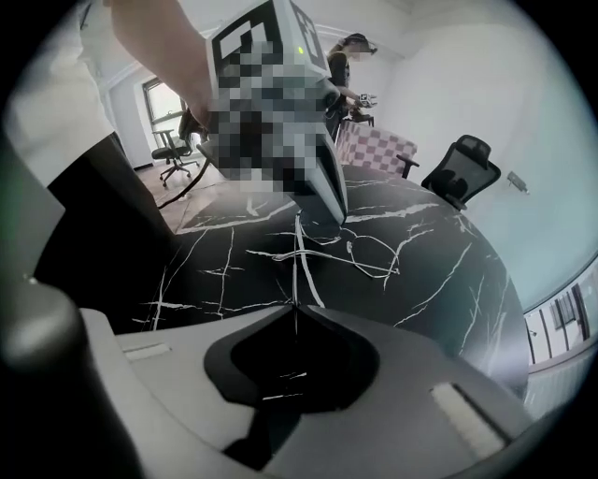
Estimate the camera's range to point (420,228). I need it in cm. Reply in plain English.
The depth of point (420,228) is 22 cm.
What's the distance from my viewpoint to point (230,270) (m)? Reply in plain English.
In camera coordinates, point (230,270) has a depth of 0.15 m.
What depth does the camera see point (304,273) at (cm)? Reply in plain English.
From where the picture was taken, point (304,273) is about 16 cm away.
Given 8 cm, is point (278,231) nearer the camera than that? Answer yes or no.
No
